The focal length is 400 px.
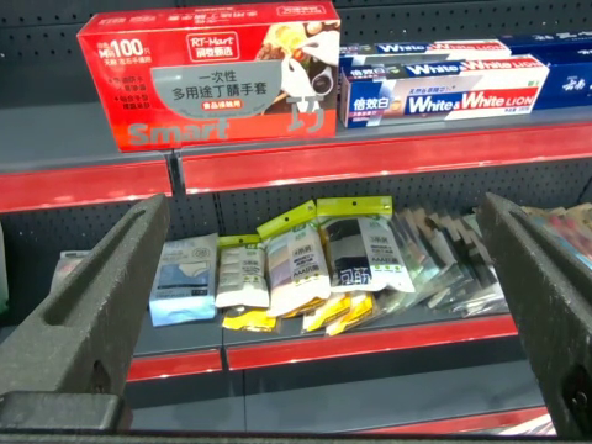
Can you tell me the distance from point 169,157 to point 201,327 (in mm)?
403

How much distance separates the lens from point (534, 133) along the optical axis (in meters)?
0.45

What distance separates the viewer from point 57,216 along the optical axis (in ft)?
2.64

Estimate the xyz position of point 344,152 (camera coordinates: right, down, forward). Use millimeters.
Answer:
(50, -74, 432)

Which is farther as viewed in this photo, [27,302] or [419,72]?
[27,302]

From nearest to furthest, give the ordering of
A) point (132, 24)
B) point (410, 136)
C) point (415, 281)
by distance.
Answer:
point (132, 24) → point (410, 136) → point (415, 281)

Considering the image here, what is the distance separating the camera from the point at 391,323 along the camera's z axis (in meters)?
0.71

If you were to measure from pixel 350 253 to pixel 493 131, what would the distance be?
33.7 cm

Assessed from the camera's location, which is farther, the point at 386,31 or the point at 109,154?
the point at 386,31

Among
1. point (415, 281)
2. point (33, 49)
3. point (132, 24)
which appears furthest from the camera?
point (415, 281)

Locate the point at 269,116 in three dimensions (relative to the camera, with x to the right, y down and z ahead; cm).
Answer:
(-2.8, -10.6, 41.0)

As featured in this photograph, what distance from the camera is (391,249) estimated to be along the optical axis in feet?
2.42

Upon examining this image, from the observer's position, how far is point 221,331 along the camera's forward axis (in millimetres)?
726

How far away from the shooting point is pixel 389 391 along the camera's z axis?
1.00 m

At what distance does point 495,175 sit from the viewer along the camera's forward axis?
0.89 m

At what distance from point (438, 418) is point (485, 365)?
0.19 meters

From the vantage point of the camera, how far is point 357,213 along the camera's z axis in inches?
32.26

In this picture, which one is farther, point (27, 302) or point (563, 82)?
point (27, 302)

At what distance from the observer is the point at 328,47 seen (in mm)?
371

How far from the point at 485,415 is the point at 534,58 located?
83.4 cm

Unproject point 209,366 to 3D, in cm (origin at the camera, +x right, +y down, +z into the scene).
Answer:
(-15.4, 25.4, 71.1)

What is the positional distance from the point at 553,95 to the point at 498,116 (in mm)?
68

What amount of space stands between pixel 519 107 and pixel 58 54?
632 millimetres
